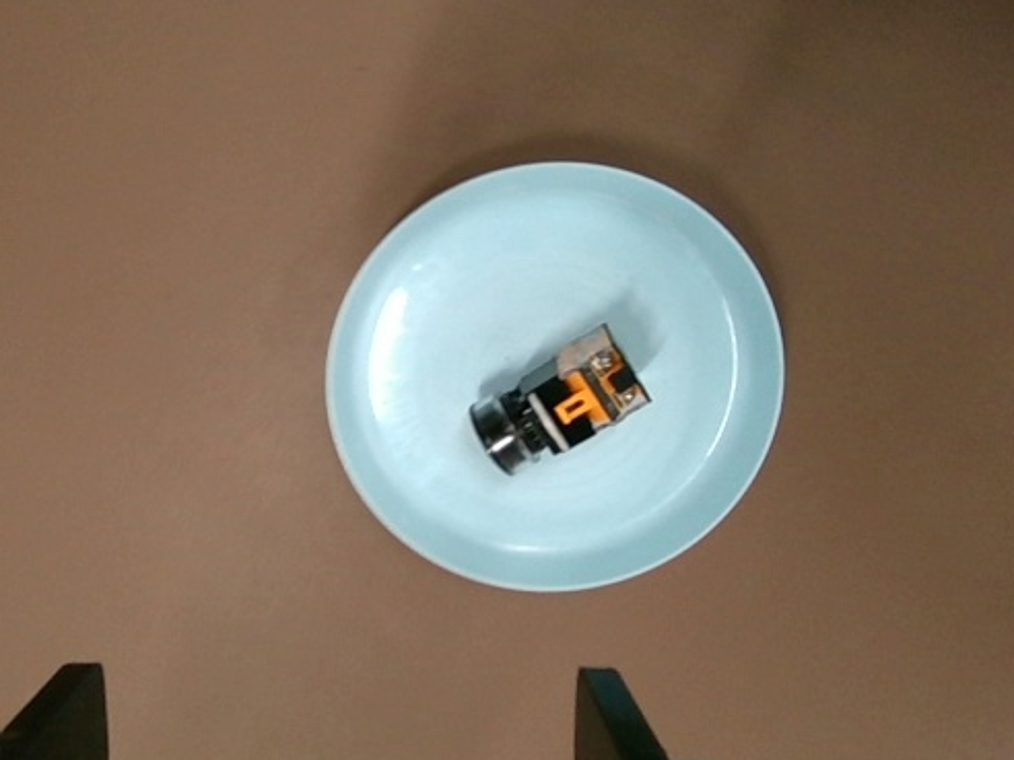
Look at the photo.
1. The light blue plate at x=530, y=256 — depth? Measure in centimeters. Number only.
32.6
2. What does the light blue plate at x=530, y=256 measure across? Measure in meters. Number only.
0.184
